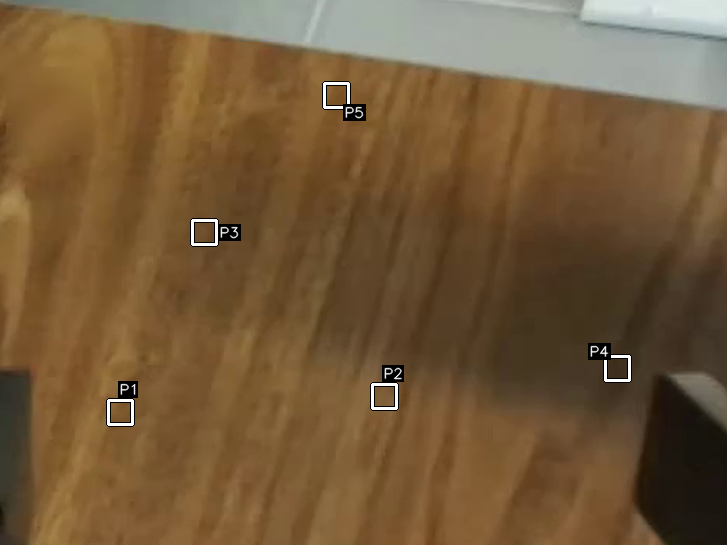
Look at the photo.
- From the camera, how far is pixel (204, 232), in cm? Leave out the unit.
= 24.6
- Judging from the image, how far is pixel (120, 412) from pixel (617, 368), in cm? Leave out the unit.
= 9.6
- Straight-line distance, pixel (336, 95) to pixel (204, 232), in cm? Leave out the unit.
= 4.4
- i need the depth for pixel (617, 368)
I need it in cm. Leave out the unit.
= 23.0
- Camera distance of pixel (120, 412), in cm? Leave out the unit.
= 22.8
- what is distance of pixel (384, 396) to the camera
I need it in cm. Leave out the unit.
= 22.8
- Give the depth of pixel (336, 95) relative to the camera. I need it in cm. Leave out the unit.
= 26.0
